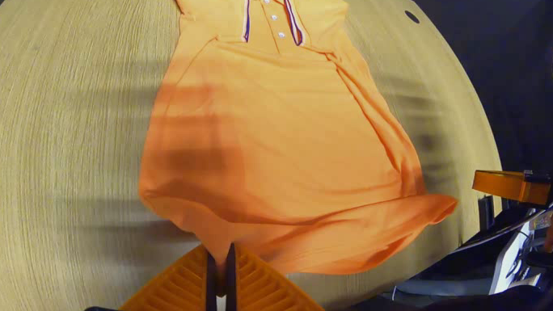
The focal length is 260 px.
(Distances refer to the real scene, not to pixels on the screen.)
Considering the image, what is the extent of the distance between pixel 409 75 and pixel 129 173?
0.523 m

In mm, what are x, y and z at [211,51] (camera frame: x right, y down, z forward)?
(-77, -149, 292)

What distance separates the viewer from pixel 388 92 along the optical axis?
1.333ft

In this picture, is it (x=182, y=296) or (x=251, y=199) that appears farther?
(x=251, y=199)

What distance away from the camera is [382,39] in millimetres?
473

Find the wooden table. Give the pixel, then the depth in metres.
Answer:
(27, 153), 0.182 metres

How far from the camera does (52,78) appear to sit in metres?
0.215

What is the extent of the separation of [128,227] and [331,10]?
512 millimetres

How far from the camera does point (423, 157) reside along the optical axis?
0.385m

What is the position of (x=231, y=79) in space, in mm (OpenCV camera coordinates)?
(-51, -102, 289)

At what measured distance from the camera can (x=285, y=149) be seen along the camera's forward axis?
29.0 cm

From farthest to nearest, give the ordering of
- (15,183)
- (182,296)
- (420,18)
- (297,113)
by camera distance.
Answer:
(420,18)
(297,113)
(15,183)
(182,296)

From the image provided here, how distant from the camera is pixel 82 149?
0.212 metres

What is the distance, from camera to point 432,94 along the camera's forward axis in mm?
471

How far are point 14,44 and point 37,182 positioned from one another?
268 millimetres

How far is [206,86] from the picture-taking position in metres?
0.281

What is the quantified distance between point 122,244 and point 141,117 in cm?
15.4

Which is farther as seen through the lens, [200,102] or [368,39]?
[368,39]
